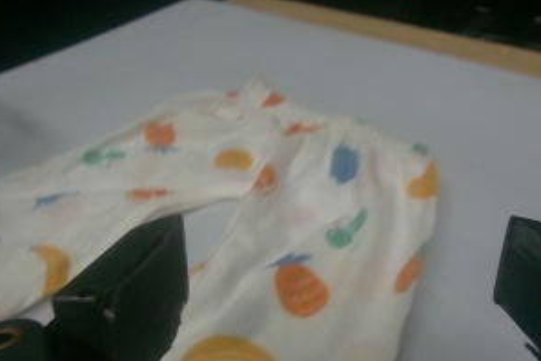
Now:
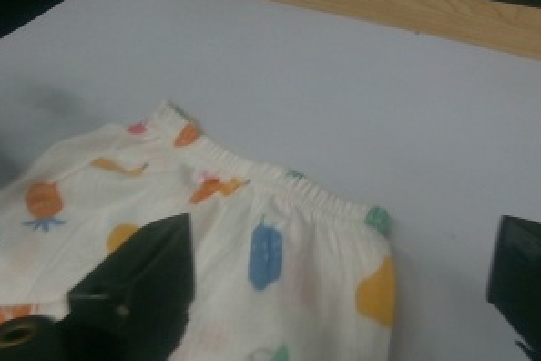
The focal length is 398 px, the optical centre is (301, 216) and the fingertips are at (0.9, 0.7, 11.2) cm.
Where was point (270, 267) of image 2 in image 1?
[347, 170]
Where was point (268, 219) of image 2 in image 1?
[345, 143]
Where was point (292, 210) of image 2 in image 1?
[361, 140]
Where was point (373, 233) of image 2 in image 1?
[417, 155]
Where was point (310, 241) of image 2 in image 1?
[373, 159]
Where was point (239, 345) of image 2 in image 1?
[326, 216]
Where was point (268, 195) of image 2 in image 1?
[343, 131]
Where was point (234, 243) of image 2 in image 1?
[318, 159]
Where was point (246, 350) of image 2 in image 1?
[332, 218]
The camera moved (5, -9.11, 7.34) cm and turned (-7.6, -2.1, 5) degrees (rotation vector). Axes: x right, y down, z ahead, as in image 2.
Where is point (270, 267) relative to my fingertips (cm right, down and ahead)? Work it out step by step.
Match in image 1: (347, 170)
Lens distortion: small
With the camera's turn undone = (347, 170) rotated by (7.6, 2.1, -5) degrees = (357, 110)
Disparity in y = 110 - 267 = -157 px
Pixels from centre = 110 - 216 = -106 px
Depth = (focal length · move down - pixels from centre · move ahead) / disparity = (398 · (-9.11) - (-106) · 7.34) / (-157) = (-3625.78 - (-778.04)) / (-157) = -2847.74 / (-157) = 18.1 cm
Right of the camera = (x - centre x) · depth / focal length = (270 - 301) · 18.1 / 398 = -1.4 cm
Down from the camera = (y - centre y) · depth / focal length = (267 - 216) · 18.1 / 398 = 2.3 cm
From the fingertips = (right, down, depth) - fingertips = (-1.4, 2.3, 18.1) - (0.9, 0.7, 11.2) = (-2.3, 1.6, 6.9) cm
Between the fingers? no
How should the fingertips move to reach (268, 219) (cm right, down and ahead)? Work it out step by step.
Match in image 1: (345, 143)
Lens distortion: small
With the camera's turn undone = (345, 143) rotated by (7.6, 2.1, -5) degrees = (352, 82)
Disparity in y = 82 - 219 = -137 px
Pixels from centre = 82 - 216 = -134 px
Depth = (focal length · move down - pixels from centre · move ahead) / disparity = (398 · (-9.11) - (-134) · 7.34) / (-137) = (-3625.78 - (-983.56)) / (-137) = -2642.22 / (-137) = 19.3 cm
Right of the camera = (x - centre x) · depth / focal length = (268 - 301) · 19.3 / 398 = -1.6 cm
Down from the camera = (y - centre y) · depth / focal length = (219 - 216) · 19.3 / 398 = 0.1 cm
From the fingertips = (right, down, depth) - fingertips = (-1.6, 0.1, 19.3) - (0.9, 0.7, 11.2) = (-2.5, -0.6, 8.1) cm
Between the fingers? no
